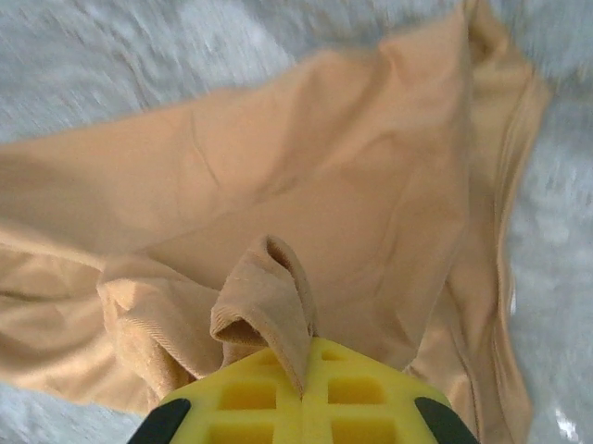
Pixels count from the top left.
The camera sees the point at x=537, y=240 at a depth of seventeen centimetres.
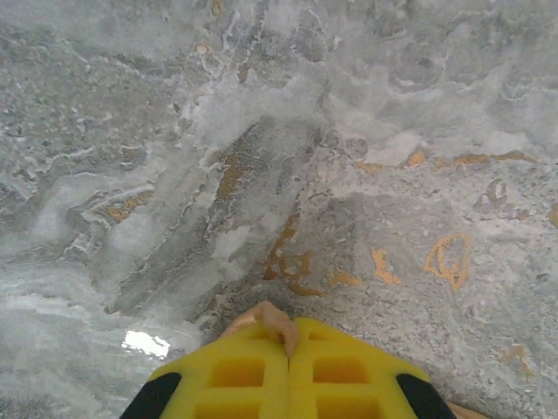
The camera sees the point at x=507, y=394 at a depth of eleven centimetres.
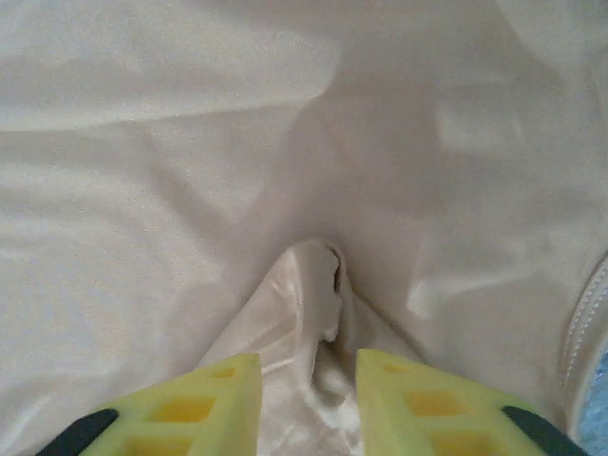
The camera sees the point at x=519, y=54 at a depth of twelve centimetres.
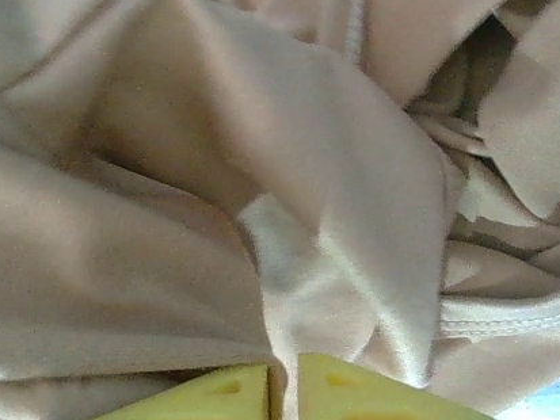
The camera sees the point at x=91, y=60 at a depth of eight centimetres.
